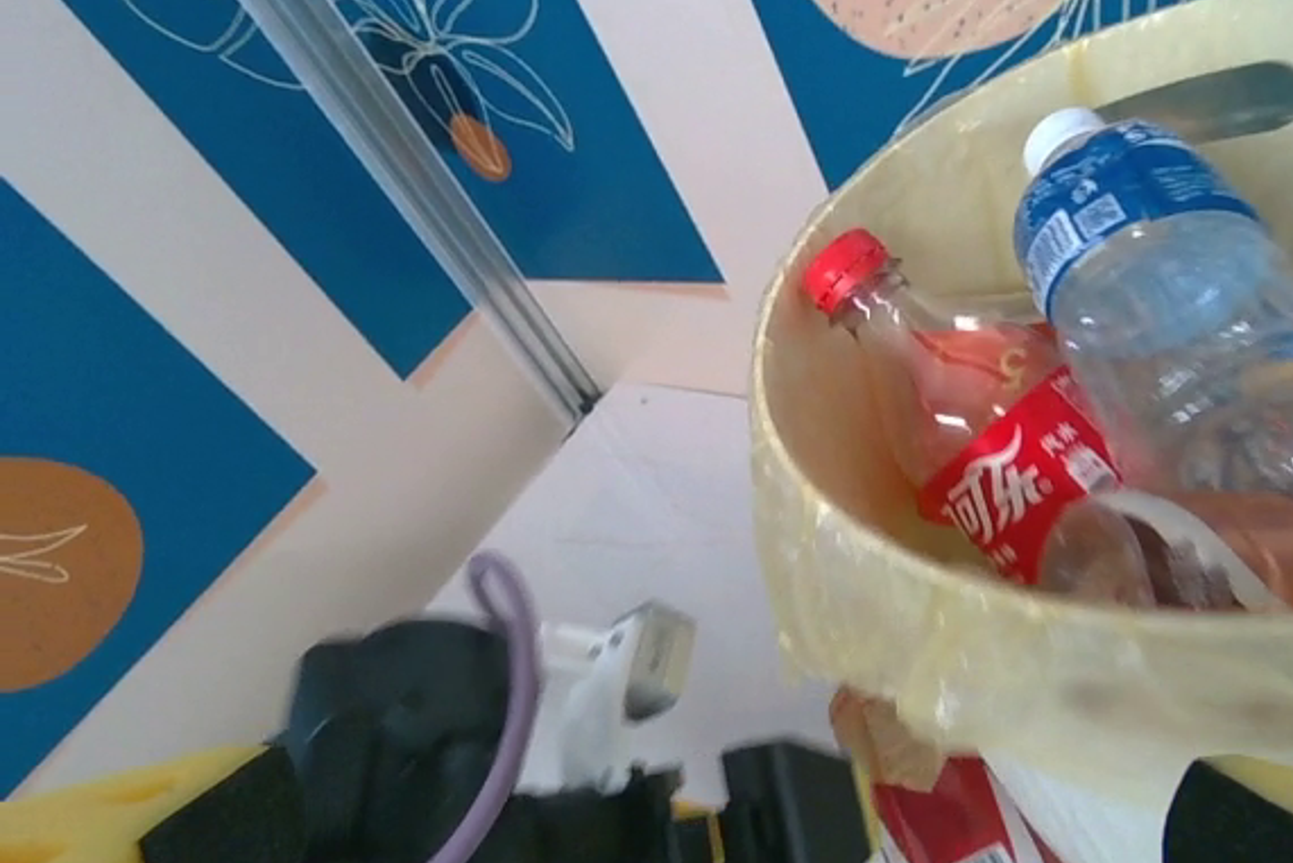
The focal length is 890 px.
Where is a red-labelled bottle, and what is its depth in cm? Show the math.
Pixel: (992, 436)
Opposite edges: (887, 434), (1054, 346)
Apparent size = √((1054 − 887)² + (434 − 346)²) = 189 px
Actual size ≈ 5.9 cm
Distance from the camera = focal length × actual size / apparent size = 890 × 5.9 / 189 = 27.8 cm
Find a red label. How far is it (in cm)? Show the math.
Pixel: (1038, 458)
Opposite edges: (971, 540), (1091, 426)
Apparent size = √((1091 − 971)² + (540 − 426)²) = 166 px
Actual size ≈ 5.0 cm
Distance from the camera = focal length × actual size / apparent size = 890 × 5.0 / 166 = 26.8 cm
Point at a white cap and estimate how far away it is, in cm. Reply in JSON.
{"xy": [1074, 123], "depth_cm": 30.8}
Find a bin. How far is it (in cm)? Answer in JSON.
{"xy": [1090, 703], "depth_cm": 19.0}
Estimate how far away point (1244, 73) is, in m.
0.319
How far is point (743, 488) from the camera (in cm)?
69.6
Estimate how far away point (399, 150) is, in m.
0.728
